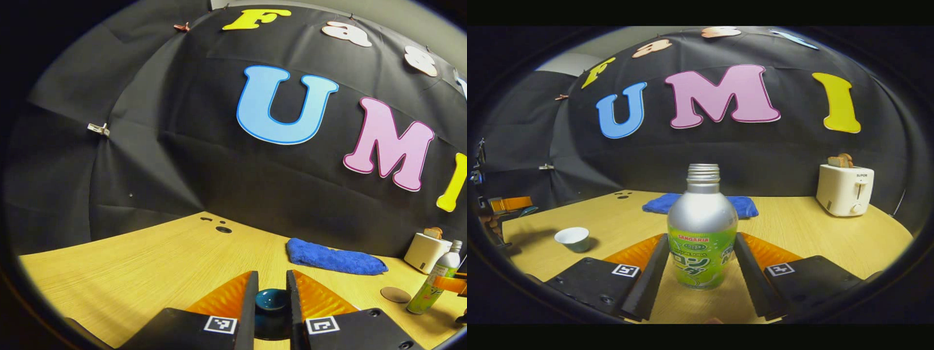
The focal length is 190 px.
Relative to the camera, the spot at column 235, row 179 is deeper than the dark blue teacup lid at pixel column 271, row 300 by 0.544 meters.
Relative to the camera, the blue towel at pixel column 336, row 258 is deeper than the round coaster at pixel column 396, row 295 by 0.206 meters.
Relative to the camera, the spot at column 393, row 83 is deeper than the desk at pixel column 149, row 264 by 0.168 meters.
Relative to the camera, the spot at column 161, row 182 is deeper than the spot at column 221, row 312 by 0.601 meters.
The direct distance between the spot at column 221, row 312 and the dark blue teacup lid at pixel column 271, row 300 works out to 0.041 meters.
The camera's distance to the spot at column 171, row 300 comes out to 0.183 meters.
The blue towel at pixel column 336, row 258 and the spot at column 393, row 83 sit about 0.789 meters from each other.
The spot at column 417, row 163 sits 0.398 meters from the camera.
